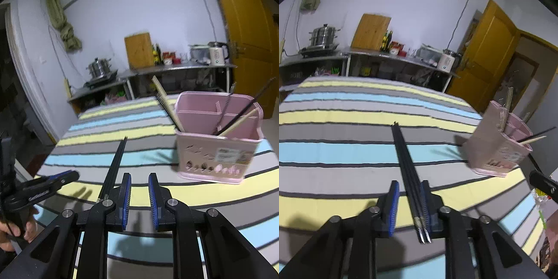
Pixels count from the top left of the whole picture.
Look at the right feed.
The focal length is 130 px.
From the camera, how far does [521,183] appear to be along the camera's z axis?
12.38 inches

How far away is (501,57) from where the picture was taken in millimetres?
1294

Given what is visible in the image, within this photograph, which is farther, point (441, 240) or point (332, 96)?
point (332, 96)

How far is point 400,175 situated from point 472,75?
1663mm

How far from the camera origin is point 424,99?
0.455 metres

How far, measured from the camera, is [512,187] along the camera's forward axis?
281 millimetres

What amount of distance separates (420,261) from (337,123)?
0.920ft

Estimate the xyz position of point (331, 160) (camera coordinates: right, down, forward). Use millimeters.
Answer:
(-136, 31, 172)

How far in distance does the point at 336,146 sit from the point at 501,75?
2.192 metres

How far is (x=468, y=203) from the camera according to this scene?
0.667 feet

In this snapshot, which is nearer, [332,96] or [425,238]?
[425,238]

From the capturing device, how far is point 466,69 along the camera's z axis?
133.3cm

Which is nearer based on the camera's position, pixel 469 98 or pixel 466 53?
pixel 466 53

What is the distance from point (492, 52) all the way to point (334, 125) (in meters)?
1.868

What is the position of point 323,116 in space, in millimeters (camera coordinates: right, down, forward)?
(-207, -56, 232)

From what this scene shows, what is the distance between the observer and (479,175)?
267 mm

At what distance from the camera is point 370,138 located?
0.238 meters
